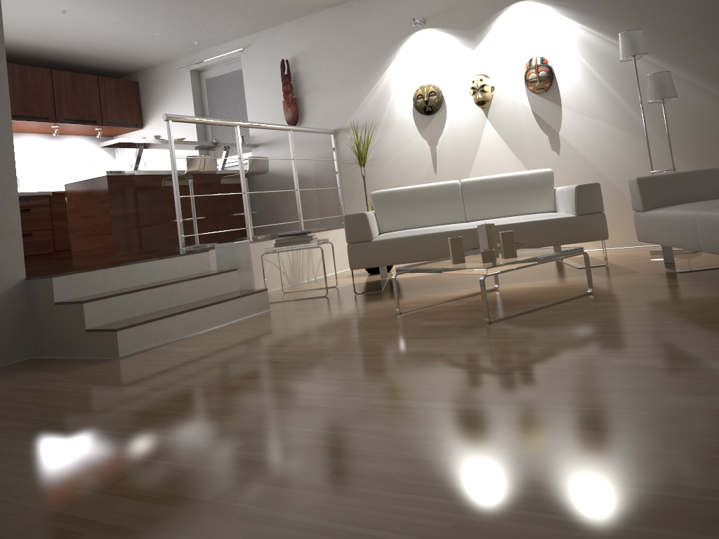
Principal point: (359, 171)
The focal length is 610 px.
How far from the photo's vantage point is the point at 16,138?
7292mm

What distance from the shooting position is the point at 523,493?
1.19m

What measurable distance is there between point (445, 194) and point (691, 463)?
3.68 m

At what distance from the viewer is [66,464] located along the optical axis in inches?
65.8

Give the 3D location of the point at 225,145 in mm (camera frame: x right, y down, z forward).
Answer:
(-1461, -279, 6716)

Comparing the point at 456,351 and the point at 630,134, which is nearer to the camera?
the point at 456,351

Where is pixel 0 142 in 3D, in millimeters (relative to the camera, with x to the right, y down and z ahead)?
(-2049, -166, 3508)

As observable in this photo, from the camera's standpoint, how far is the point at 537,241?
4162 millimetres

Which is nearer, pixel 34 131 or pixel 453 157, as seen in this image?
pixel 453 157

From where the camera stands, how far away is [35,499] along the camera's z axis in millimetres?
1465

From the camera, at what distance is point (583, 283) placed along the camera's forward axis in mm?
3593

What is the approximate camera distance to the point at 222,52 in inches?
292

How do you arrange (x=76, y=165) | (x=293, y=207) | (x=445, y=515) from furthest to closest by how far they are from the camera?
(x=76, y=165) → (x=293, y=207) → (x=445, y=515)

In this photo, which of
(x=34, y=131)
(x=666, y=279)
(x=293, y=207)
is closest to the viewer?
(x=666, y=279)

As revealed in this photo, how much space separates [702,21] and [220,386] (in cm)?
456

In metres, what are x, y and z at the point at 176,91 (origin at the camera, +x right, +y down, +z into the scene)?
(-2.33, -1.01, 7.83)

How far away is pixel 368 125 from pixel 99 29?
2.96 meters

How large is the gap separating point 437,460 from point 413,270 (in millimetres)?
1901

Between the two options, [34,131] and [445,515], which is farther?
[34,131]

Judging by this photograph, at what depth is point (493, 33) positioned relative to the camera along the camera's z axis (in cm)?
570

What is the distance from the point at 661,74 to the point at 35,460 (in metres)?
4.35

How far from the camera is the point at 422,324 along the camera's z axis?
299 cm

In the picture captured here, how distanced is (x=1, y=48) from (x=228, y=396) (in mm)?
2644
